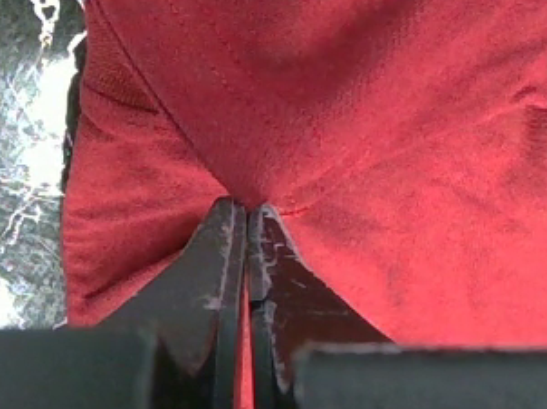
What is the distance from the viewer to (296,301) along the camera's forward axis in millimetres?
93

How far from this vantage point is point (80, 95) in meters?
0.179

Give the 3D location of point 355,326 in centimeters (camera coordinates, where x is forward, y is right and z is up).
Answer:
(8.6, 1.0, -1.4)

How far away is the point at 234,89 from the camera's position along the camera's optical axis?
0.578 ft

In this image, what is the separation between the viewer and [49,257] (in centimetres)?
20.7

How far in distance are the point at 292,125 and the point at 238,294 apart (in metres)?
0.084

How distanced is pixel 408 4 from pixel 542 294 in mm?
143

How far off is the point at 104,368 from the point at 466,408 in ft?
0.056

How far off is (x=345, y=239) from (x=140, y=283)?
65mm

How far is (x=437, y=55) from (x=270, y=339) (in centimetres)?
12.5

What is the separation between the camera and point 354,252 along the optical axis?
23.0 cm

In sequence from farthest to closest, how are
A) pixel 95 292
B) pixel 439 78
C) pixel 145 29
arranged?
1. pixel 95 292
2. pixel 439 78
3. pixel 145 29

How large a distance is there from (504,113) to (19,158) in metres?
0.140

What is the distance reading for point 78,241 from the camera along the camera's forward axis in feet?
0.661

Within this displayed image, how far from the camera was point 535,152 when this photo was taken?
226 mm

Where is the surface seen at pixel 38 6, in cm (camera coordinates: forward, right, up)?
(16.5, -5.7, 4.8)

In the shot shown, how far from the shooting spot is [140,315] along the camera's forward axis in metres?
0.087

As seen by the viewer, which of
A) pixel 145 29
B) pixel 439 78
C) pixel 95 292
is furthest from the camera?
pixel 95 292

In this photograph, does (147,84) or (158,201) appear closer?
(147,84)

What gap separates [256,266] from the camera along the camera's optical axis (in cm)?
10.7

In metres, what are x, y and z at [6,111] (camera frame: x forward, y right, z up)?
(0.178, -0.068, 0.024)

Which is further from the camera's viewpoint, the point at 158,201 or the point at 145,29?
the point at 158,201
